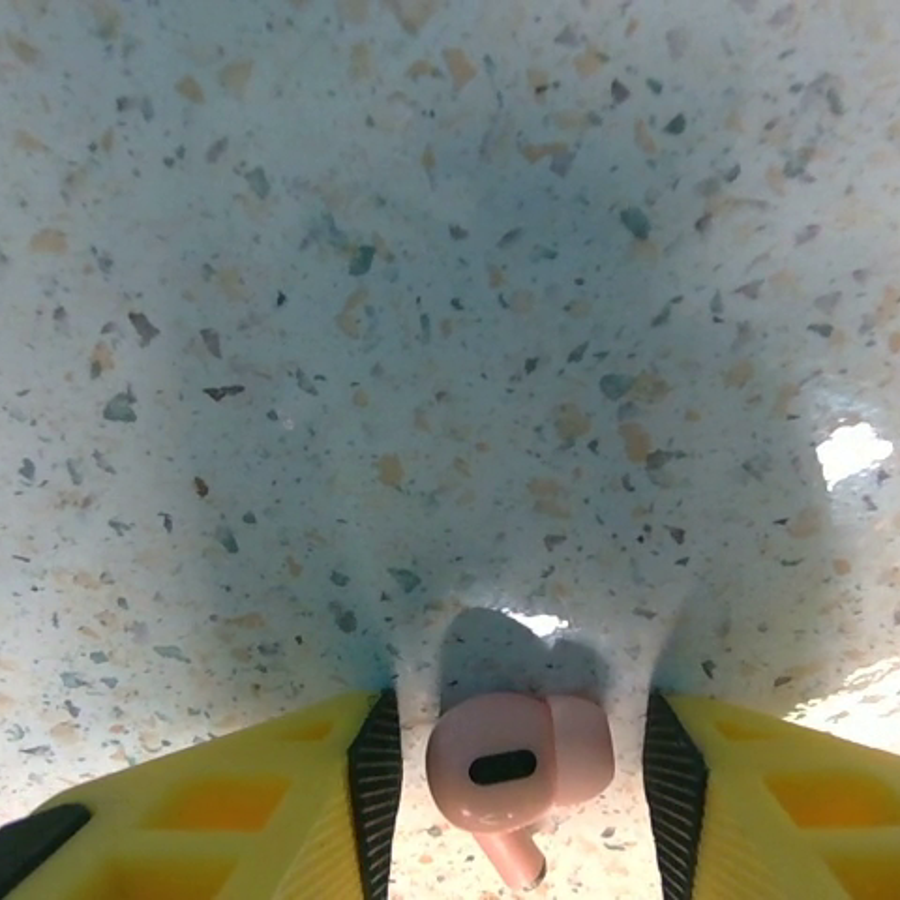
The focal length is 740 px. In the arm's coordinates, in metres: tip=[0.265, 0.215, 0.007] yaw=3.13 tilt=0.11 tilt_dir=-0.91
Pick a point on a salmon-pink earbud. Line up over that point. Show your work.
Salmon-pink earbud: pixel (516, 767)
Where the gripper would land: (523, 730)
Gap right in the image ~ 0.000 m
Gap up in the image ~ 0.005 m (as if seen from straight overhead; perspective puts the point's pixel below the landing spot)
Image right, in the arm's axes = (cos(yaw), sin(yaw)) = (cos(3.13), sin(3.13)) = (-1.000, 0.012)
Image up, in the arm's axes = (-sin(yaw), cos(yaw)) = (-0.012, -1.000)
Move = gap right * image right + gap up * image up = 0.000 * (-1.000, 0.012) + 0.005 * (-0.012, -1.000) = (0.000, -0.005) m
Goal = tip + move = (0.265, 0.215) + (0.000, -0.005) = (0.265, 0.210) m
Distance to move = sqrt(0.000**2 + (-0.005)**2) = 0.005 m
Already lined up (within 0.02 m)? 0.005 < 0.02, so yes
